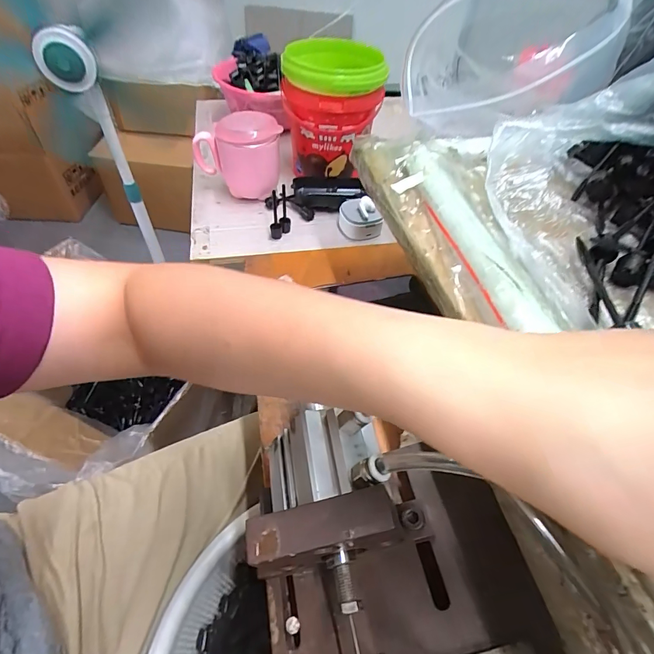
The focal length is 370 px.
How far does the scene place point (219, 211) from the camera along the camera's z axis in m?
0.503

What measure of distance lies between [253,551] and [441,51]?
550 millimetres

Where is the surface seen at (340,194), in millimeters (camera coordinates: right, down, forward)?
(20, -190, 532)

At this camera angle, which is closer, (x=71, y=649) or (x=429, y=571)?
(x=429, y=571)

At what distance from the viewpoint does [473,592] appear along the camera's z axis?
200mm

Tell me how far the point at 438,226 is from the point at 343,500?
7.06 inches

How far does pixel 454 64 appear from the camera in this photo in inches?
19.08

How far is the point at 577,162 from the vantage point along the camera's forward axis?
0.298 meters

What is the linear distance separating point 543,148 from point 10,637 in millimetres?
508

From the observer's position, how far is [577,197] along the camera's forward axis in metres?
0.281

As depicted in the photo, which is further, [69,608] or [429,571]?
[69,608]

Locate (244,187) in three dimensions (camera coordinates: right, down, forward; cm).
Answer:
(-12.4, -20.8, 55.6)

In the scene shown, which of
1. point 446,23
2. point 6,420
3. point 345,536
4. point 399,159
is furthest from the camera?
point 6,420

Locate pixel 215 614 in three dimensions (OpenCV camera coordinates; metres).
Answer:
(-0.129, 0.334, 0.432)

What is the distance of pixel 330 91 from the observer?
43.6 centimetres

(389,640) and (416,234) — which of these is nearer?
(389,640)

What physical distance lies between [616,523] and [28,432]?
30.69 inches

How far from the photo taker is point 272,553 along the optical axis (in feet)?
0.561

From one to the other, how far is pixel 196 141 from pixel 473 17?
1.170ft

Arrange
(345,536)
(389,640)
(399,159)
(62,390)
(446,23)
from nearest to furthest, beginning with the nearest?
1. (345,536)
2. (389,640)
3. (399,159)
4. (446,23)
5. (62,390)

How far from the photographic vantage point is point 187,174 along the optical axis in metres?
1.277

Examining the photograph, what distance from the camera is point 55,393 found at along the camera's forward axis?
0.936 metres

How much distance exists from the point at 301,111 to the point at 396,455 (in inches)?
17.70
